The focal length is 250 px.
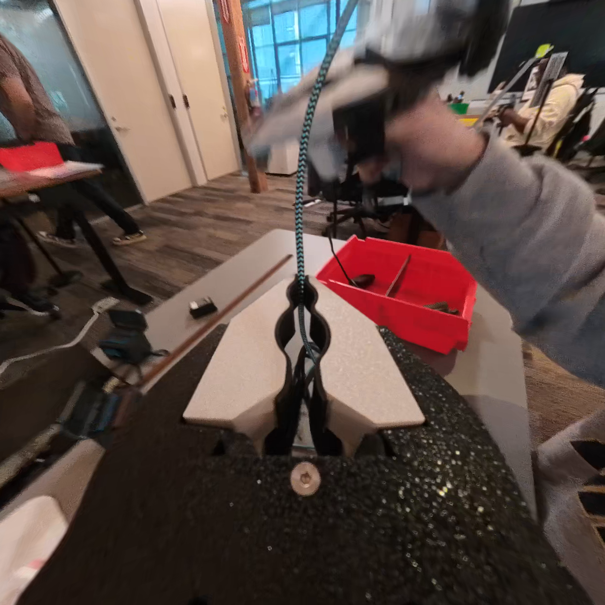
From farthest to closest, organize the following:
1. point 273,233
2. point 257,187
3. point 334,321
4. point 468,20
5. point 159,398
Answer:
point 257,187, point 273,233, point 468,20, point 334,321, point 159,398

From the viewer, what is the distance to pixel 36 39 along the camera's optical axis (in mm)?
2459

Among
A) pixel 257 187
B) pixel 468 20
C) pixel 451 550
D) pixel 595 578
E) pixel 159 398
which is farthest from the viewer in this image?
pixel 257 187

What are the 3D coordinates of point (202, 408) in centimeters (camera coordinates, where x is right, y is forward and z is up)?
(-2.6, 6.6, -2.8)

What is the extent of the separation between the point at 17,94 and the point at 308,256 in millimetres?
2138

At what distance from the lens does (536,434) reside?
1015 mm

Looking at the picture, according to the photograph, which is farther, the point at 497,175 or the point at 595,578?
the point at 595,578

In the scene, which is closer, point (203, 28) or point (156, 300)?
point (156, 300)

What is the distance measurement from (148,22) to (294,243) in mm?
4341

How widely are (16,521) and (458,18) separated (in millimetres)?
658

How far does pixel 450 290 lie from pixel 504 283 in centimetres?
34.6

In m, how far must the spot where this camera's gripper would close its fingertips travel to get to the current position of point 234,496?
0.118

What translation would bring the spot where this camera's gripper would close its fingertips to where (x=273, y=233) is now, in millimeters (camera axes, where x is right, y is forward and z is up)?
(-106, 786, 239)

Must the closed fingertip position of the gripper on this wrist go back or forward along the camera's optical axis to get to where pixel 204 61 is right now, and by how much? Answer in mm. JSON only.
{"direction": "forward", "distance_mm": 3727}

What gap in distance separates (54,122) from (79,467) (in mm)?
2420

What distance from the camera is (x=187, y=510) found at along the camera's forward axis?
45 mm

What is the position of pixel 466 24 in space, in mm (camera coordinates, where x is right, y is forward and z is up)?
(102, 158, 173)

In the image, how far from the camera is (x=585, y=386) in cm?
116.0

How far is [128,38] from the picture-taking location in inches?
119.47

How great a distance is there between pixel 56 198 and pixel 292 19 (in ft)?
17.502

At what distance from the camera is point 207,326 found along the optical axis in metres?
0.573

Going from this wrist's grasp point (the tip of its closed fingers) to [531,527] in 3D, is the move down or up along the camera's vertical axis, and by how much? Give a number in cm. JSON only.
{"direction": "down", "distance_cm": 5.7}

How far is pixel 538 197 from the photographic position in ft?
0.709

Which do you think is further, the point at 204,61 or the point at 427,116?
the point at 204,61

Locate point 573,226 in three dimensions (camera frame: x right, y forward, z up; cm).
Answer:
(23.3, 21.9, 6.5)

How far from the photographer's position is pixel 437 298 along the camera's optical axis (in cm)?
60.8

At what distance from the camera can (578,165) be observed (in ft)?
12.092
